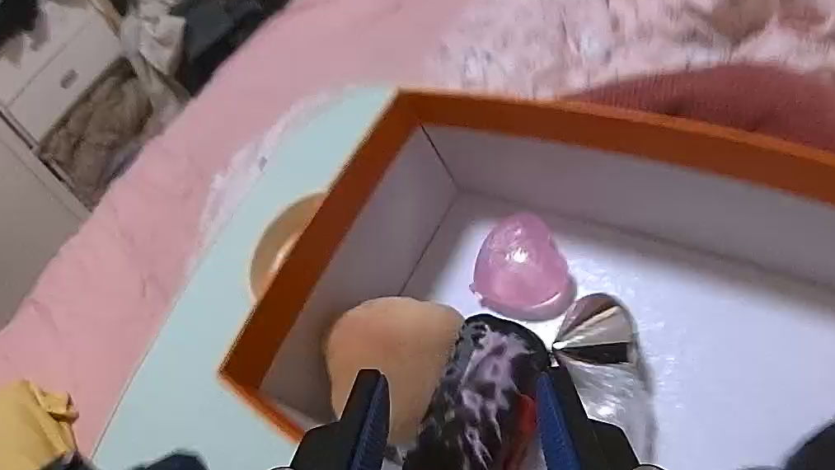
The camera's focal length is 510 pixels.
1. If x increases rightward in the image, is the image x of the tan puff located at column 392, row 352 minus the image x of the pink pouch located at column 518, row 267 negative or positive? Format: JSON
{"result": "negative"}
2. If a robot used the tan puff located at column 392, row 352's position as its estimate of where the pink pouch located at column 518, row 267 is, which way would that estimate be off in the image, right or left? Format: JSON
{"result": "left"}
